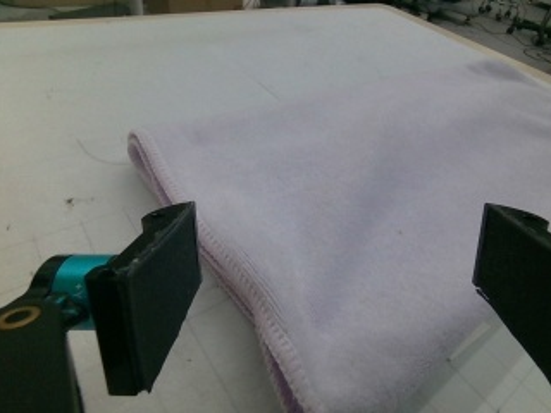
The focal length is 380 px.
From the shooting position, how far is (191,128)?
220 millimetres

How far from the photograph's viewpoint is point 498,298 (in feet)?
0.282

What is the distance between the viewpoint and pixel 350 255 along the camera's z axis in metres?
0.167

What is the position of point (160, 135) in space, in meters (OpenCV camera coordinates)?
(-0.062, -0.039, 0.208)

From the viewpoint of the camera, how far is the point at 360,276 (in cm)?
15.9

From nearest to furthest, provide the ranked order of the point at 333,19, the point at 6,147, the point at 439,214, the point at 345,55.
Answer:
the point at 439,214, the point at 6,147, the point at 345,55, the point at 333,19

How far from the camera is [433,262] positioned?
0.558 feet

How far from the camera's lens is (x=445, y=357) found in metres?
0.138

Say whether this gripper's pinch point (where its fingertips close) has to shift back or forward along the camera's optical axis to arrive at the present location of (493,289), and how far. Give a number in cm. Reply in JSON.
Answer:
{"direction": "back", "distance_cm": 2.4}

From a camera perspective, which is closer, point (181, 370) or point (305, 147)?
point (181, 370)

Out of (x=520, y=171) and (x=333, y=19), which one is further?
(x=333, y=19)

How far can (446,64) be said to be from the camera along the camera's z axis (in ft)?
1.340

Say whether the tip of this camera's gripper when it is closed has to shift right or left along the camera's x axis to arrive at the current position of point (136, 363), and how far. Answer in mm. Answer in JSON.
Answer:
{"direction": "left", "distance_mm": 42}

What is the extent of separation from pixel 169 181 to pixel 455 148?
0.186 metres

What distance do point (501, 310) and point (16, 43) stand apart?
38.4 centimetres

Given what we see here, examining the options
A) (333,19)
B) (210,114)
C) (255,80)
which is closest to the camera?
(210,114)

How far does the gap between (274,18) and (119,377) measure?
46.2 centimetres

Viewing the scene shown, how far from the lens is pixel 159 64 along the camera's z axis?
31.8 centimetres

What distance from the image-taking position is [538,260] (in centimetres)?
7.3

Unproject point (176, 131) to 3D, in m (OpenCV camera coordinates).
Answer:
(-0.055, -0.042, 0.215)

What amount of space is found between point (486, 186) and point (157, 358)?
0.215 meters

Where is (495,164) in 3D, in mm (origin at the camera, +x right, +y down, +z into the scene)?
(147, -28, 240)

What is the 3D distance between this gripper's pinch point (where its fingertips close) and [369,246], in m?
0.067

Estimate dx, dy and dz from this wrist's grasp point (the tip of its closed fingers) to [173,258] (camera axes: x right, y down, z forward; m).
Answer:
(-0.040, 0.004, -0.030)

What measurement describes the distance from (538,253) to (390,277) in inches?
3.54

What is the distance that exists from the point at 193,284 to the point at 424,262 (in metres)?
0.117
